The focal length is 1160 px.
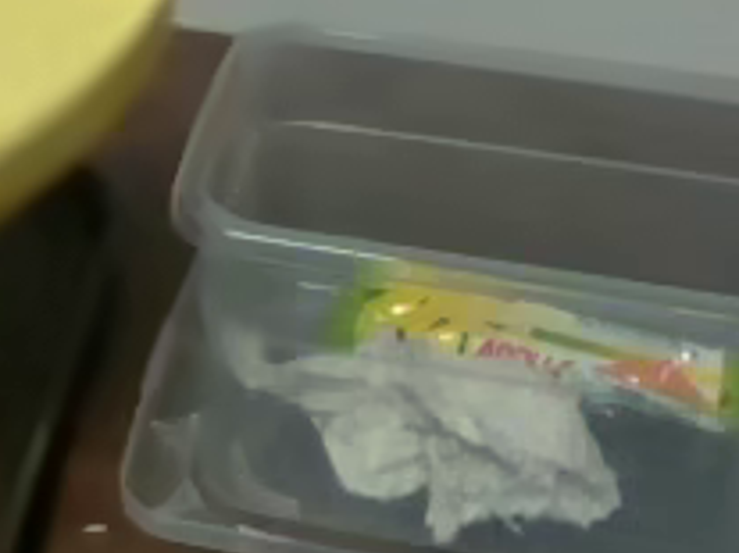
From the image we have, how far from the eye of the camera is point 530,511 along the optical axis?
317 millimetres

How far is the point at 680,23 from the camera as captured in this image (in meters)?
0.59

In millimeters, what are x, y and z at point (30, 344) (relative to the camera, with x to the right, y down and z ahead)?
(-113, 23, 376)

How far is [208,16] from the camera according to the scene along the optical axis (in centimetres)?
60.1

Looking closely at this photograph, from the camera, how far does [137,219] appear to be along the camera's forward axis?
0.45m

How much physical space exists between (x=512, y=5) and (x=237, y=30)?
0.466 ft

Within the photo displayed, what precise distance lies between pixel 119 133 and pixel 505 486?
0.27 metres

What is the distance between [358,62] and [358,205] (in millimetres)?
48

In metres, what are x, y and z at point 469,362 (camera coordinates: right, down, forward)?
(0.027, 0.024, 0.339)

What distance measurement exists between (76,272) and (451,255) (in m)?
0.14

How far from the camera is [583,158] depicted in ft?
1.22

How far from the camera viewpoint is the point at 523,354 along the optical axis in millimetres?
350

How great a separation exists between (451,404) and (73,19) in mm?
146

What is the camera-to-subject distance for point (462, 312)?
356 mm

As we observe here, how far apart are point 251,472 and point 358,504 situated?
1.30 inches

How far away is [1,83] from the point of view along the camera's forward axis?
0.904ft

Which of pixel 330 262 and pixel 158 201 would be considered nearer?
pixel 330 262

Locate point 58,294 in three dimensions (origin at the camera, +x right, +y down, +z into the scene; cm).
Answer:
(-11.0, 0.6, 40.1)

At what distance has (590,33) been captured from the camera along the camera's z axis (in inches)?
23.46
